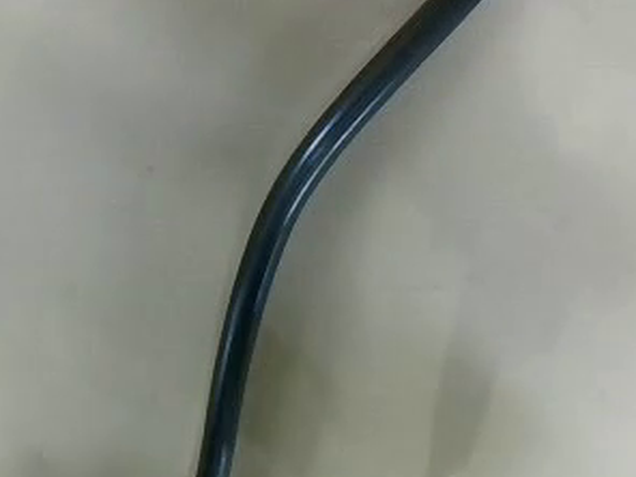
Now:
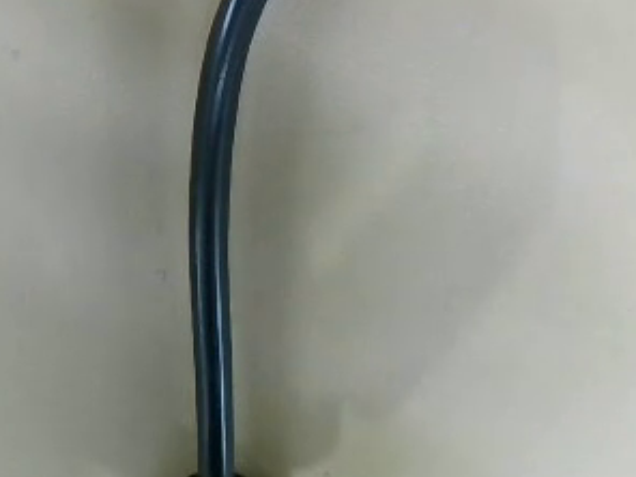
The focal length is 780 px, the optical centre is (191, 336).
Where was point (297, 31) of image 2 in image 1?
[382, 180]
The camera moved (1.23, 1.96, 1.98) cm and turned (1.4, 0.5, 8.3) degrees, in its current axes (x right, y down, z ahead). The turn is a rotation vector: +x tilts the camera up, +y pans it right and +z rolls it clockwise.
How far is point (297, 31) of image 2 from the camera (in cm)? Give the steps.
In image 1: (382, 180)
Lens distortion: too large to triangulate
Depth by eye ≈ 11.9 cm
